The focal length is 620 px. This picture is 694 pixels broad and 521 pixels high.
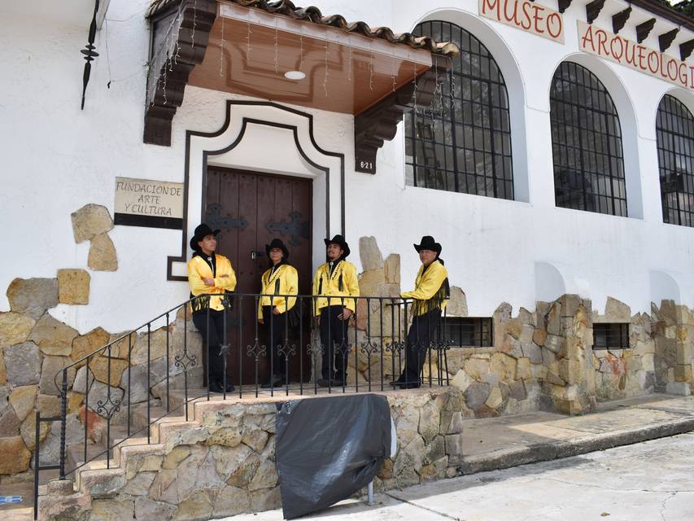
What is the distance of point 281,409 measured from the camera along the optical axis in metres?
4.97

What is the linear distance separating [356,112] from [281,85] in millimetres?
1166

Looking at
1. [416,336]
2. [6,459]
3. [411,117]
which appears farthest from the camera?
[411,117]

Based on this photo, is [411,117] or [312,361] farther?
[411,117]

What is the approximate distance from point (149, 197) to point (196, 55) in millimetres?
1497

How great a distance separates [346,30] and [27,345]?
13.1ft

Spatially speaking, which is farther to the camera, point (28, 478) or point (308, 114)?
point (308, 114)

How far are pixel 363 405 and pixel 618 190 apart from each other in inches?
297

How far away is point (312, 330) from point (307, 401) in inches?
39.3

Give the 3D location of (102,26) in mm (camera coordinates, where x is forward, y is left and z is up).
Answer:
(5991, 2388, 2289)

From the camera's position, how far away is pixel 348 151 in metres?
7.27

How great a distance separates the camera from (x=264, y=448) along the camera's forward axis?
4968mm

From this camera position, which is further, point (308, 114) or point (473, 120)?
point (473, 120)

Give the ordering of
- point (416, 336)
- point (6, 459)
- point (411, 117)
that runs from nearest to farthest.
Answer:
point (6, 459) → point (416, 336) → point (411, 117)

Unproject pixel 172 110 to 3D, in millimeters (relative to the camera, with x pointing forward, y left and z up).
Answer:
(5981, 1706, 1464)

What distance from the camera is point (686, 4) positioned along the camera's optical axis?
45.2 feet

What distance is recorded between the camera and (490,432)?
7.22 metres

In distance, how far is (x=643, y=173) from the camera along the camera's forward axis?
1063 centimetres

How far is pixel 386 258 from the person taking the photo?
743cm

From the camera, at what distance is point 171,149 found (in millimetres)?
6183

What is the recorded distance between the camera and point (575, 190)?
32.8 ft

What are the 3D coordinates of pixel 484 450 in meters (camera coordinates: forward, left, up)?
(6.29, -1.40, -1.94)

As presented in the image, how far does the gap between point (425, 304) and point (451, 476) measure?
5.36ft
